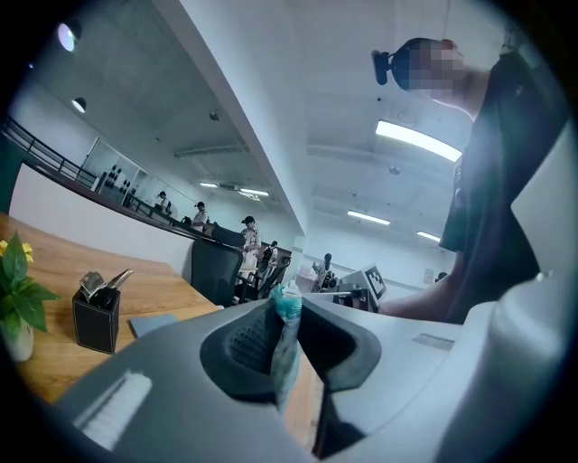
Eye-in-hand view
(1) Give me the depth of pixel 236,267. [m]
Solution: 1.21
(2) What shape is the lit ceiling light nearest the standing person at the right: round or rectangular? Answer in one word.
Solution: Rectangular
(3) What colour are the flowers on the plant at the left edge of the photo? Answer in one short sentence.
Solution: The flowers are yellow.
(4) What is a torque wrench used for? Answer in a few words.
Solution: Tightening bolts to a set torque
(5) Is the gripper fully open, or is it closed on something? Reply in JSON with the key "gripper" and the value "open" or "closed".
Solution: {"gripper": "closed"}
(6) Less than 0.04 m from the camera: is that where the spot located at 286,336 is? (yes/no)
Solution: No.
